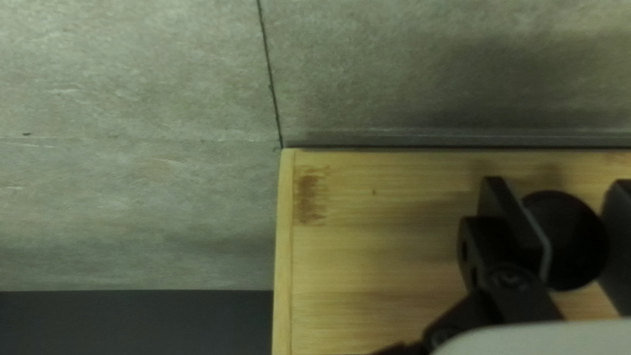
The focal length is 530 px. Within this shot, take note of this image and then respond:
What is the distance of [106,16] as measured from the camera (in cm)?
14.3

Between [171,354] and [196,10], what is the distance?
1.386 ft

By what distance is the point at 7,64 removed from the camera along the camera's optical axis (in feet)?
0.539

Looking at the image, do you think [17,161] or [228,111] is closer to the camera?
[228,111]

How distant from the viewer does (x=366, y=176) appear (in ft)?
0.601

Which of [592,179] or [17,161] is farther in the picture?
[17,161]

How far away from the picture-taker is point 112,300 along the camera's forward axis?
50.6 centimetres

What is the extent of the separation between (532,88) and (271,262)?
258mm

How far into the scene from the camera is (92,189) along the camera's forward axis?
0.851 ft

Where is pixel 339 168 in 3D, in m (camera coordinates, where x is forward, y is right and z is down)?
(0.185, 0.009, -0.003)

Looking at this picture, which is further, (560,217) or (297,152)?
(297,152)

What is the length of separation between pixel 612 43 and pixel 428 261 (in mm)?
83

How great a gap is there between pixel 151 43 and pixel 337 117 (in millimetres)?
68

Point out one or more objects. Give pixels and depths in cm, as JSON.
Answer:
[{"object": "round black knob", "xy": [566, 239], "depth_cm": 15.0}]

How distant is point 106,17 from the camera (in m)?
0.144

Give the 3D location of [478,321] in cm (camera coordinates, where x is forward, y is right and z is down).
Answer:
(10.8, 3.4, 3.0)

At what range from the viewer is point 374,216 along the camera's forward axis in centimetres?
17.7

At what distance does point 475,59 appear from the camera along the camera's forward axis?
15.8cm
